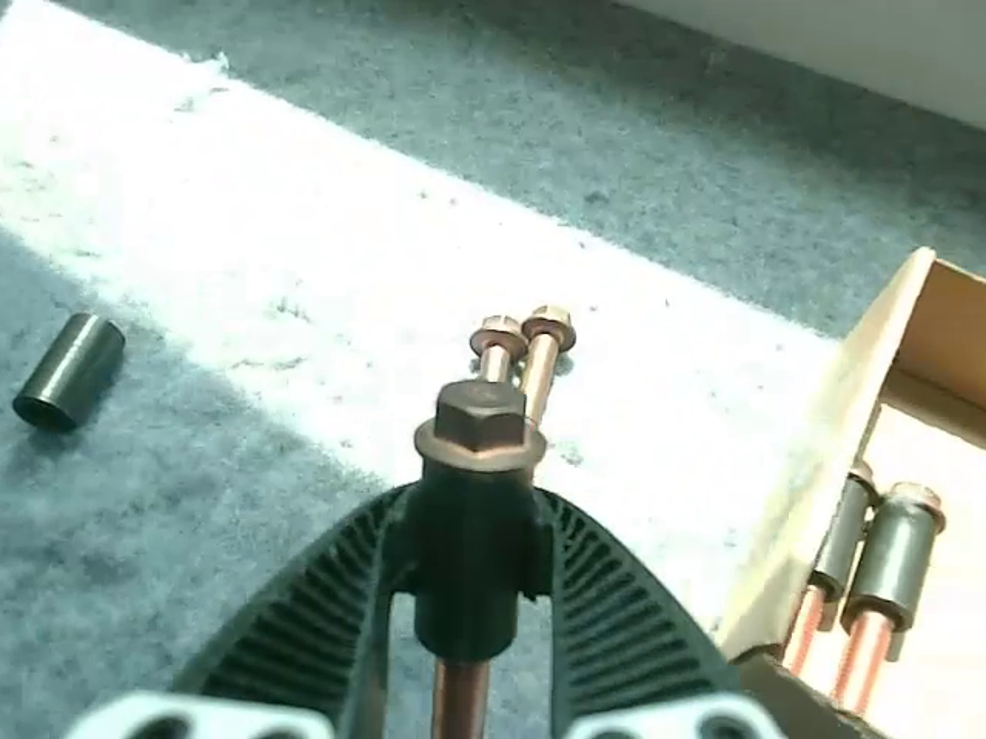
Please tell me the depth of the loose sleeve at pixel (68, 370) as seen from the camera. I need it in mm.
Estimated at 208mm.
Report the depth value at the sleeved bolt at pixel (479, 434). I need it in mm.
I'd say 101mm.
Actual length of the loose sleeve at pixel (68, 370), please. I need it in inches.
1.5in, roughly.
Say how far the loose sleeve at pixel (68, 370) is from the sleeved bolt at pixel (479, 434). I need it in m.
It's about 0.166m.
